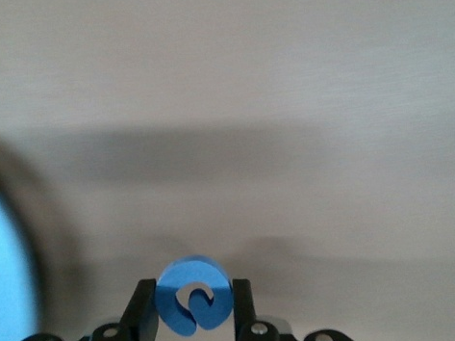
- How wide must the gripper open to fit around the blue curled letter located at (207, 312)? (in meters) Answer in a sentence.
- A grasp on the blue curled letter located at (207, 312) requires a jaw opening of about 0.030 m.
